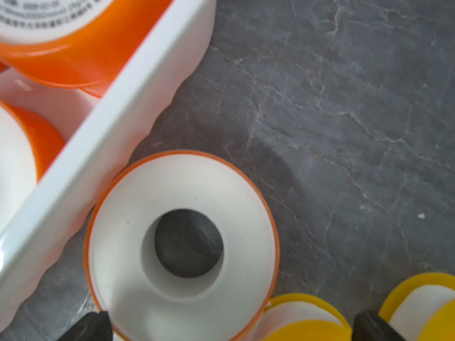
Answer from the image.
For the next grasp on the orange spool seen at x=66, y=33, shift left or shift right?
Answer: left
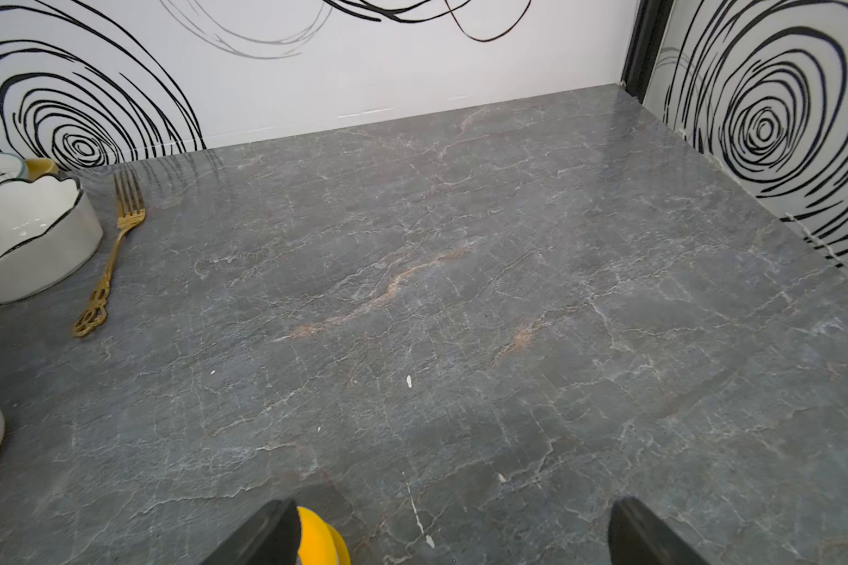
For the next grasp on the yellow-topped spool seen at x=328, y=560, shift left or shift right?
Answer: left
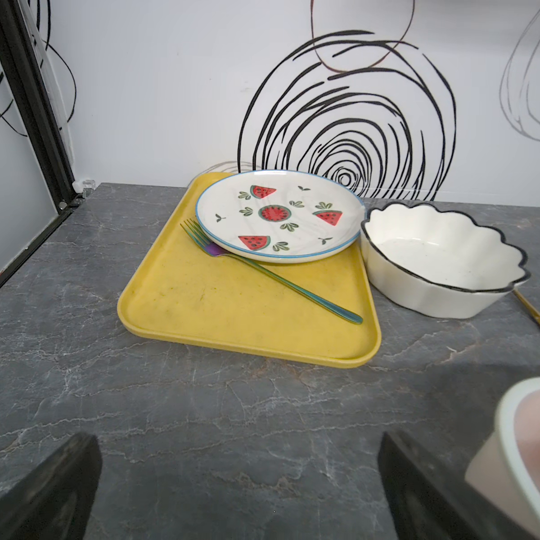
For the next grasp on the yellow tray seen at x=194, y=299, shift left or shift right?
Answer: left
